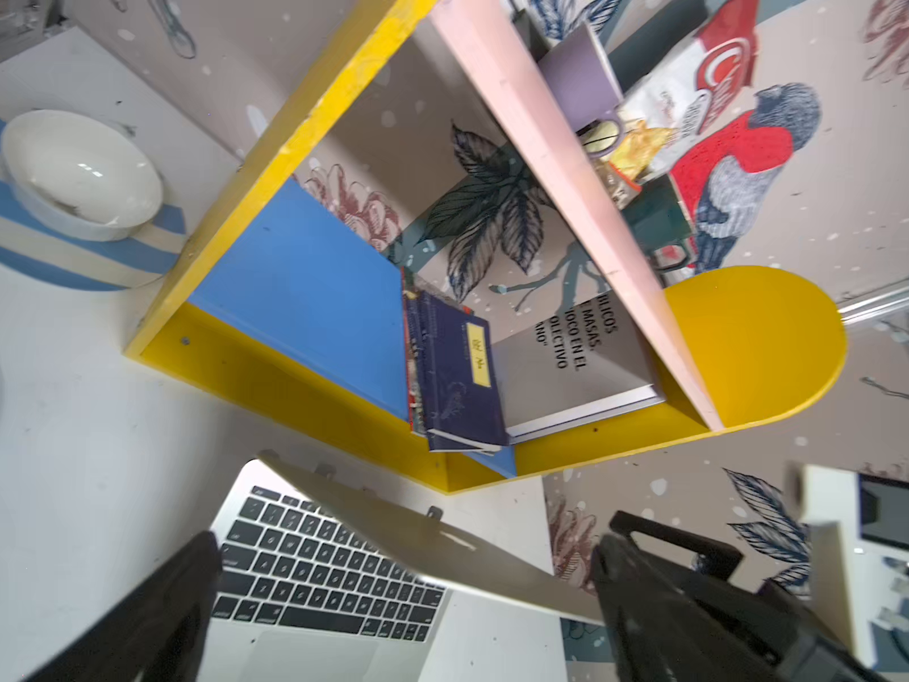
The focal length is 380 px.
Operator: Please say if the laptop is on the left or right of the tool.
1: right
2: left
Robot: 2
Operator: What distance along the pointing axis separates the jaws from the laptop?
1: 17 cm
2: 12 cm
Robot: 1
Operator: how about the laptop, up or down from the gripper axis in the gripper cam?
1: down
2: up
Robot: 1
